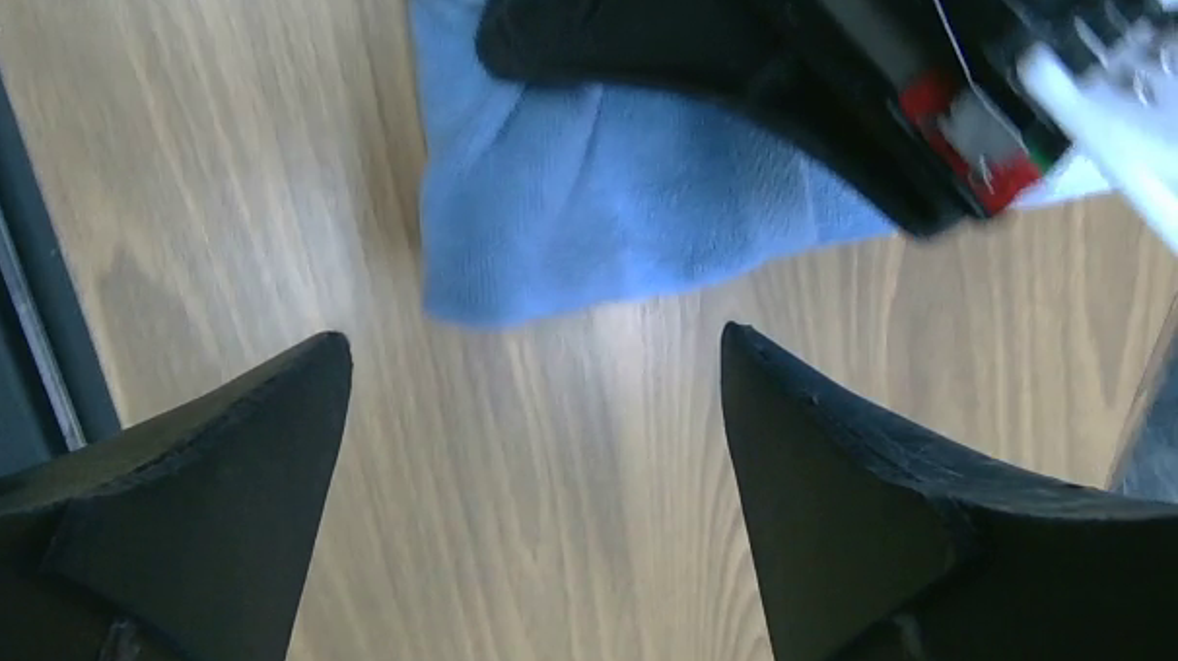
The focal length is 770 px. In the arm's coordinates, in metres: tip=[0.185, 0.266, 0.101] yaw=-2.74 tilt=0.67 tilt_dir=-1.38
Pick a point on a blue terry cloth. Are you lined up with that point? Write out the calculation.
Blue terry cloth: pixel (580, 197)
Where the gripper would land if it went straight down: (512, 290)
Offset right in the picture ≈ 0.019 m
Offset up in the picture ≈ 0.020 m
Picture right, in the arm's axes = (cos(yaw), sin(yaw)) = (cos(-2.74), sin(-2.74)) = (-0.920, -0.391)
Picture up, in the arm's axes = (-sin(yaw), cos(yaw)) = (0.391, -0.920)
Move = offset right × picture right + offset up × picture up = 0.019 × (-0.920, -0.391) + 0.020 × (0.391, -0.920) = (-0.010, -0.026) m
Target = tip + move = (0.185, 0.266) + (-0.010, -0.026) = (0.175, 0.240) m
Length of the move = √((-0.010)² + (-0.026)²) = 0.028 m
Lined up (within 0.02 m)? 0.028 ≥ 0.02, so no
